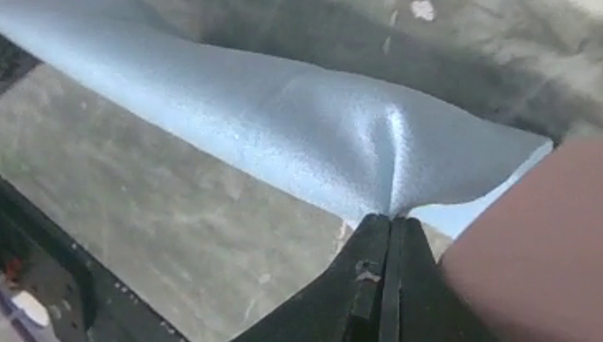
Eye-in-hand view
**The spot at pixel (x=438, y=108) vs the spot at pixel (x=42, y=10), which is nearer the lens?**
spot at pixel (x=438, y=108)

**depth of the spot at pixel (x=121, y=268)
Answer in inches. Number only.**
16.5

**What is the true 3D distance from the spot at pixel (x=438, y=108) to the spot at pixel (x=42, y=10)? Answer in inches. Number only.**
4.0

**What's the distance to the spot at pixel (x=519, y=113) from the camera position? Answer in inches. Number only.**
7.3

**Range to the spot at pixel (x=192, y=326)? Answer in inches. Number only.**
15.5

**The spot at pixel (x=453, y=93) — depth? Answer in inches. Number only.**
7.7

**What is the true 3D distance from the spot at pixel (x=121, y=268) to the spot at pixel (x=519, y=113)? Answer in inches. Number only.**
11.3

